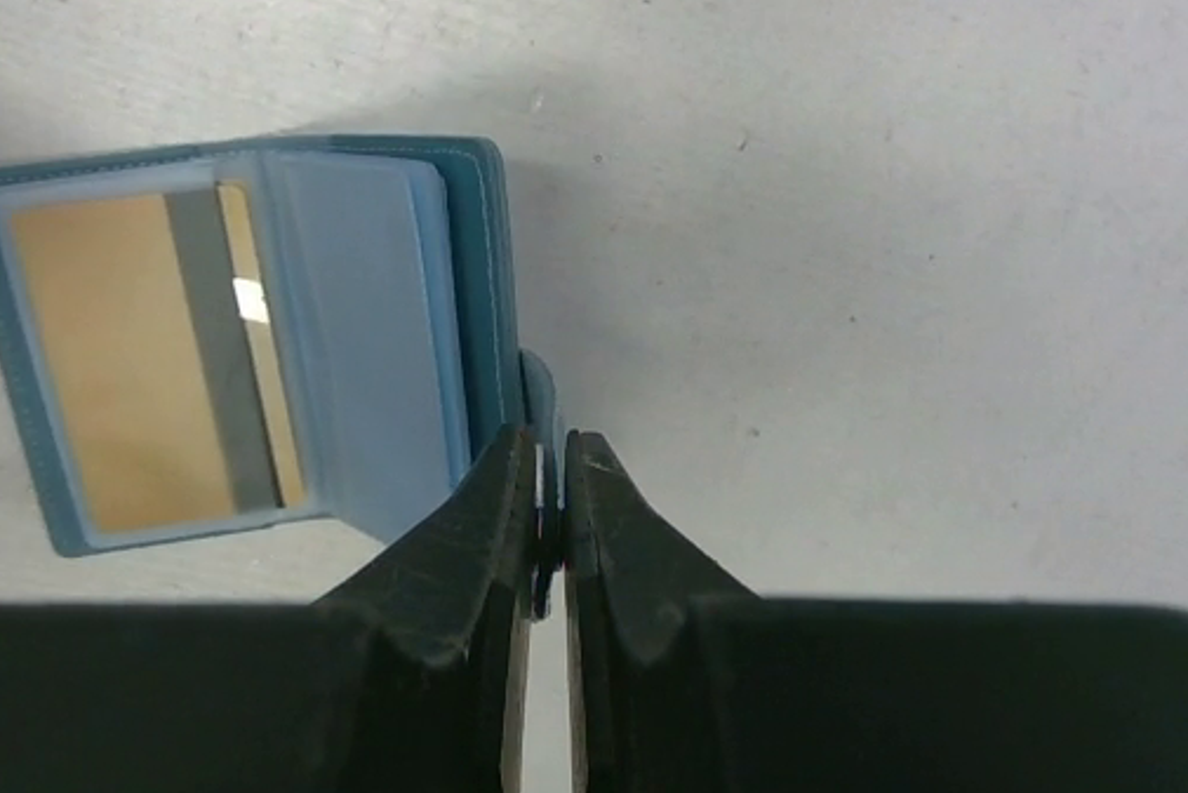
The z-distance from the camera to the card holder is 8.9 inches.
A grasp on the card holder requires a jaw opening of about 3.9 inches.
